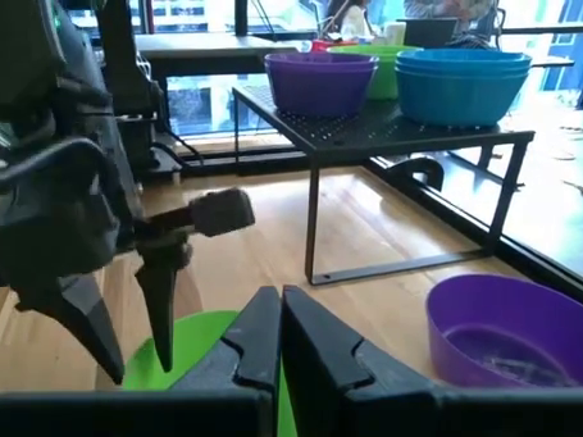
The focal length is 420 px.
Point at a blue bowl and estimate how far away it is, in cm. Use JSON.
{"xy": [445, 101], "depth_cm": 37.3}
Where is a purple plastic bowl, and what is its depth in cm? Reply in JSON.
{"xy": [515, 335], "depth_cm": 32.8}
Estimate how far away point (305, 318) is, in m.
0.084
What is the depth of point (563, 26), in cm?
367.7
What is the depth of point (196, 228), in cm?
22.5
